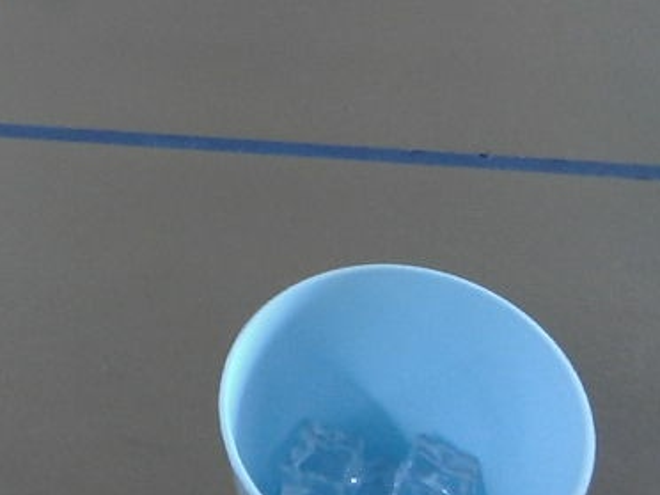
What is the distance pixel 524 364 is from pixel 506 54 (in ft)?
0.87

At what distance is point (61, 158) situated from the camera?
13.88 inches

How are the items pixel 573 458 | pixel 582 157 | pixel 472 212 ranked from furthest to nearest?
pixel 582 157
pixel 472 212
pixel 573 458

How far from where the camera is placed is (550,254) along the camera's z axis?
33.0cm

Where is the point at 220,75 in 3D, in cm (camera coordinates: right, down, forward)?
(-5.4, -8.5, 40.4)

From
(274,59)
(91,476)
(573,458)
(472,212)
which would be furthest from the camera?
(274,59)

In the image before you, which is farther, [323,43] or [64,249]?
[323,43]

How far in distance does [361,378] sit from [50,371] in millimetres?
114

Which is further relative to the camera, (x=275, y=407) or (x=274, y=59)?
(x=274, y=59)

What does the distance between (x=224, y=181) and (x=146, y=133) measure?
50mm

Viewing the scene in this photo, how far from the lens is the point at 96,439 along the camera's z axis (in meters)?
0.26

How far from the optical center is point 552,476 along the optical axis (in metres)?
0.19

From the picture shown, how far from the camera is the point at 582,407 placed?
7.14 inches

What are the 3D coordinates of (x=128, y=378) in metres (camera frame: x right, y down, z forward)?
(-0.068, 0.045, 0.275)

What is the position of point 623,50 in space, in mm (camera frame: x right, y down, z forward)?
(149, -101, 438)

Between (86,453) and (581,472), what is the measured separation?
152 millimetres

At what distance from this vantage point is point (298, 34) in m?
0.43

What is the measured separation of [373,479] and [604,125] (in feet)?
0.76

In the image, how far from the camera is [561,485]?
7.28 inches

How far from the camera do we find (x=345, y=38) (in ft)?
1.42

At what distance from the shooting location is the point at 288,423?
223 millimetres

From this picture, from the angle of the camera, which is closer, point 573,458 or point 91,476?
point 573,458

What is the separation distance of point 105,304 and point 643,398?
187mm
